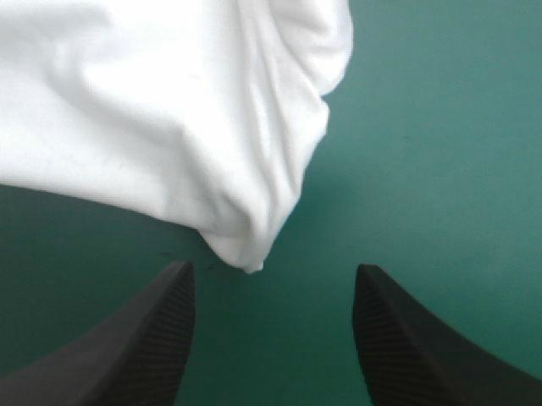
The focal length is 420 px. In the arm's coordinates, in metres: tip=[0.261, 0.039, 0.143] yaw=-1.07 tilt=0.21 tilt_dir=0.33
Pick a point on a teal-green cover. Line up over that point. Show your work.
Teal-green cover: at (424, 127)
Spot straight below the gripper: (269, 248)
Error right in the picture ≈ 0.066 m
Error up in the picture ≈ 0.048 m
Picture right, in the arm's axes = (cos(yaw), sin(yaw)) = (cos(-1.07), sin(-1.07)) = (0.480, -0.877)
Picture up, in the arm's axes = (-sin(yaw), cos(yaw)) = (0.877, 0.480)
Move = error right * picture right + error up * picture up = 0.066 * (0.480, -0.877) + 0.048 * (0.877, 0.480) = (0.074, -0.035) m
Target = tip + move = (0.261, 0.039) + (0.074, -0.035) = (0.335, 0.004) m
Length of the move = sqrt(0.074^2 + (-0.035)^2) = 0.082 m
Lined up already (within 0.02 m)? 0.082 >= 0.02, so no
